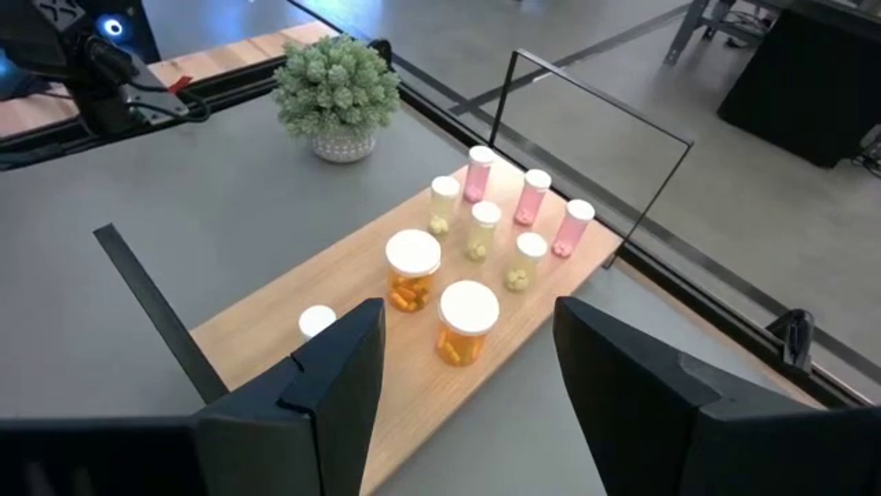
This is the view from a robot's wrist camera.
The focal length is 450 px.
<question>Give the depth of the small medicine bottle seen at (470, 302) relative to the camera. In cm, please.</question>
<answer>It's about 34.0 cm away.</answer>
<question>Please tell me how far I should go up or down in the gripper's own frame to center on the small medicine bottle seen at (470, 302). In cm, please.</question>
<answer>It's 10.2 cm down.</answer>
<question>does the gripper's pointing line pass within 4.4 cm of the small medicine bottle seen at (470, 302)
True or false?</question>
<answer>False.</answer>
